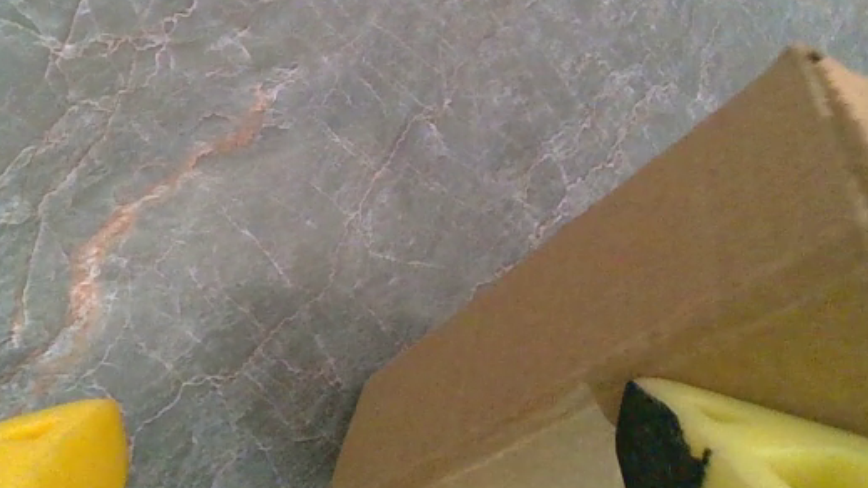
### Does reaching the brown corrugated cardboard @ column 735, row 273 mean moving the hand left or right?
Right!

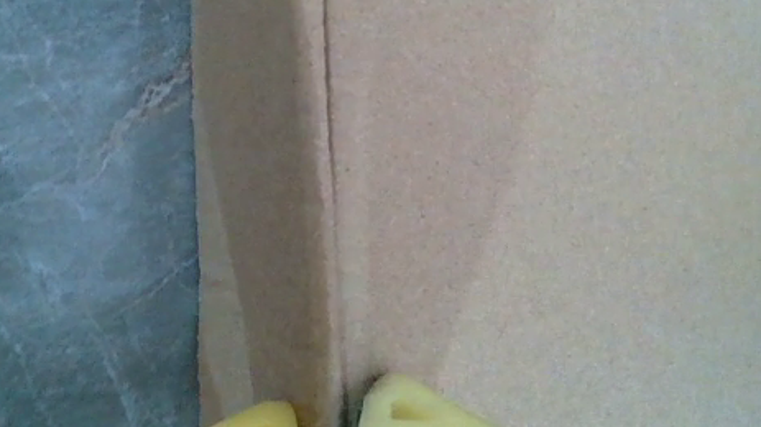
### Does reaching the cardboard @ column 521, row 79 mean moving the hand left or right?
Right!

